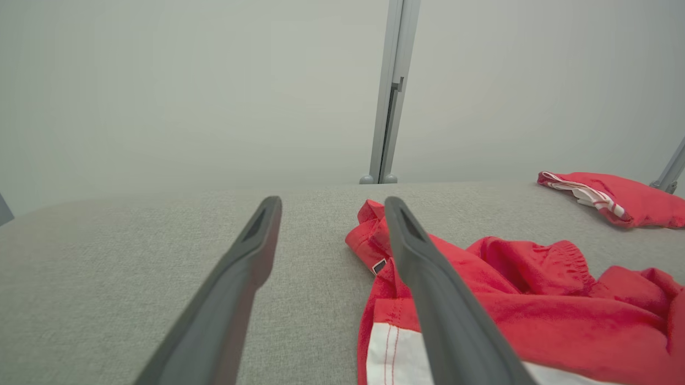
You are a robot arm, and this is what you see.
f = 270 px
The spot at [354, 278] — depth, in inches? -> Roughly 10.1 in.
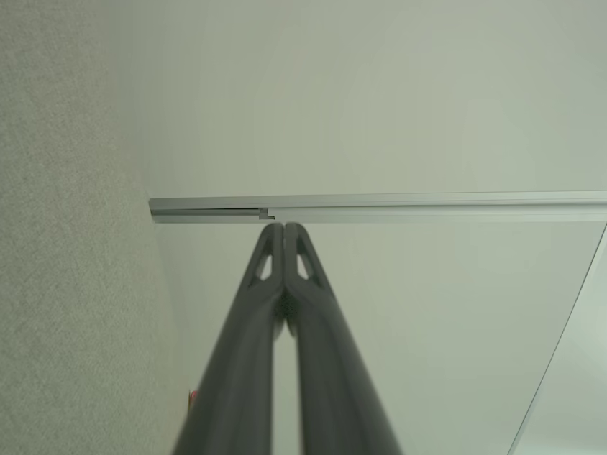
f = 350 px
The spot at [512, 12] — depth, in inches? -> Roughly 22.7 in.
